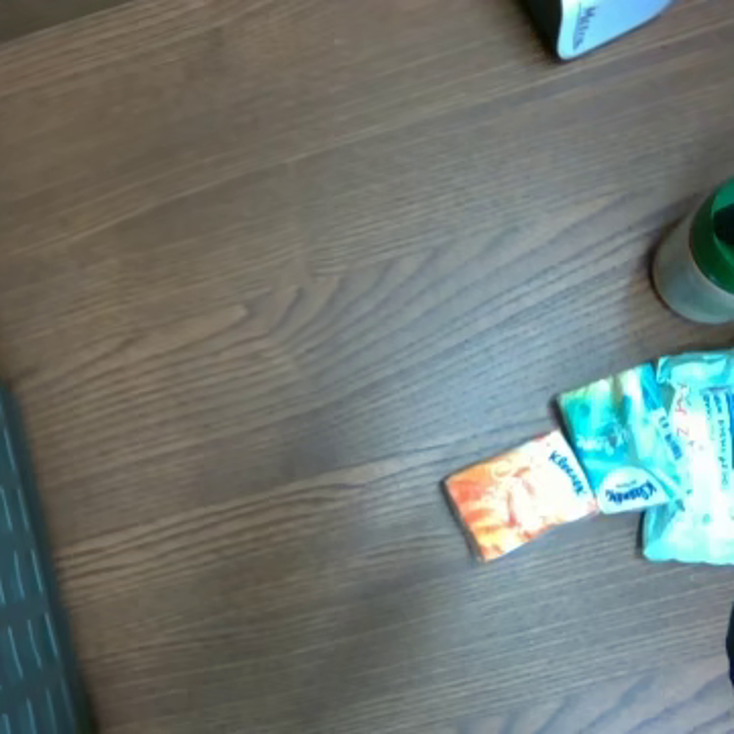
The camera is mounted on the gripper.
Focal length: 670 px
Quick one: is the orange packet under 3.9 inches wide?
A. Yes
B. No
A

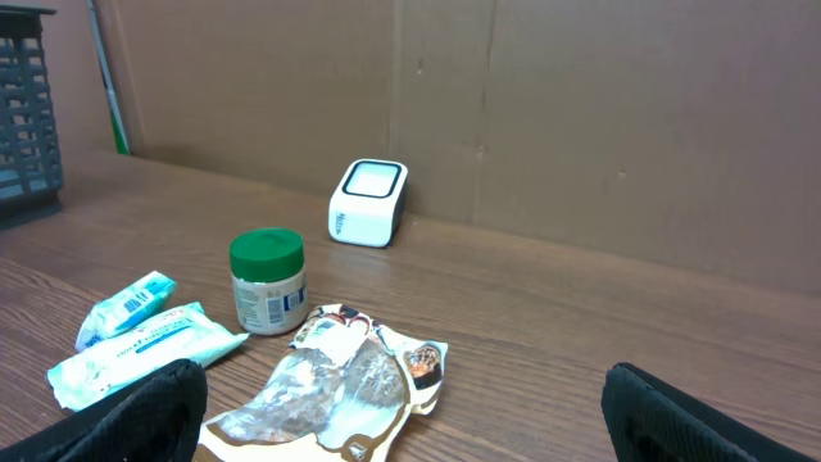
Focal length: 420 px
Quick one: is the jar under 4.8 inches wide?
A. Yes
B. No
A

